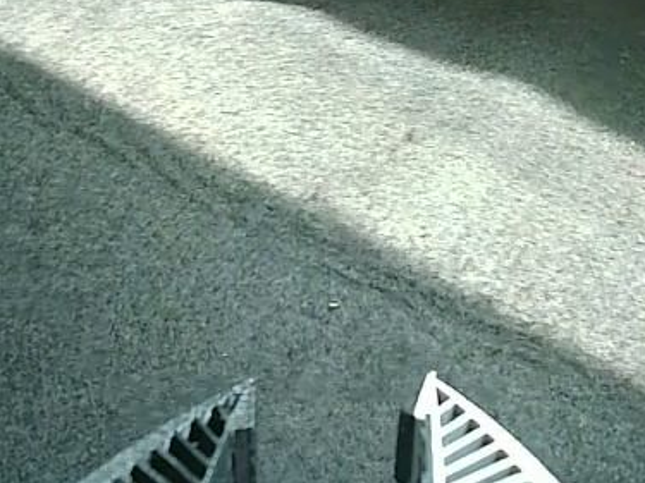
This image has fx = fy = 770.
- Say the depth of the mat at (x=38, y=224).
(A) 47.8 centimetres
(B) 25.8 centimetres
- (B) 25.8 centimetres
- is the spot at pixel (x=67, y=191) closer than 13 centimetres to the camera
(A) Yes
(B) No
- (B) No
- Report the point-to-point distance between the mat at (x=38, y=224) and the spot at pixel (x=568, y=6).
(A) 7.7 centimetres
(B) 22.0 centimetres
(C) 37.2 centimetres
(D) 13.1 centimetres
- (B) 22.0 centimetres
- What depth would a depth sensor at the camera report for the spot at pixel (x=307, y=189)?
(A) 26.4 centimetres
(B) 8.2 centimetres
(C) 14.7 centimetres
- (A) 26.4 centimetres
